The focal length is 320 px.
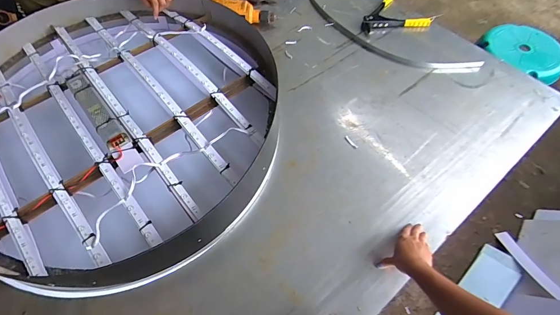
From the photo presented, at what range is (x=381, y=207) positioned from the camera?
2.678ft

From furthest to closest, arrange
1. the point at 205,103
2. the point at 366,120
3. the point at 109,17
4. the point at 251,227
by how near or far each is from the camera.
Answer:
1. the point at 109,17
2. the point at 366,120
3. the point at 205,103
4. the point at 251,227

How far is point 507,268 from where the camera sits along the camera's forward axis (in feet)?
4.68

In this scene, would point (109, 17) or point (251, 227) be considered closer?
point (251, 227)

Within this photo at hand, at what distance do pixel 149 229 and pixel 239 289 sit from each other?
0.23 metres

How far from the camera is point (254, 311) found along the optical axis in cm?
69.5

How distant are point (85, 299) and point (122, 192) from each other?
0.24 metres

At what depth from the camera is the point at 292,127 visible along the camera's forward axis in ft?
3.06

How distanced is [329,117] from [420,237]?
1.355 feet

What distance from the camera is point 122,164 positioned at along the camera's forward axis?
2.451 ft

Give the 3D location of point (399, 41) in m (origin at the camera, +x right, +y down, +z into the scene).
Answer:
(0.438, -0.427, 1.191)

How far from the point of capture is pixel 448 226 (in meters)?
0.79

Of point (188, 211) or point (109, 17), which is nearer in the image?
point (188, 211)

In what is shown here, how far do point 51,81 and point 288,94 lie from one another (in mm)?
687

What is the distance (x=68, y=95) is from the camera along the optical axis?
2.819 ft

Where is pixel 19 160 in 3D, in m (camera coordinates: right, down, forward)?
(-0.695, 0.008, 0.830)

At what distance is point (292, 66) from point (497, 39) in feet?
2.77

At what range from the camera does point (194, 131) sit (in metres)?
0.80

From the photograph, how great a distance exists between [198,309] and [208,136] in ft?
1.44

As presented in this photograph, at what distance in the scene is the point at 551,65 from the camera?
1210 mm

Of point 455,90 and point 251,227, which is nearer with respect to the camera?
point 251,227

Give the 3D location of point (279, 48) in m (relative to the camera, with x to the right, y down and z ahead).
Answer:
(-0.002, -0.388, 1.136)

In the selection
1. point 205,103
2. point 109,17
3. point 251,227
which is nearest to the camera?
point 251,227
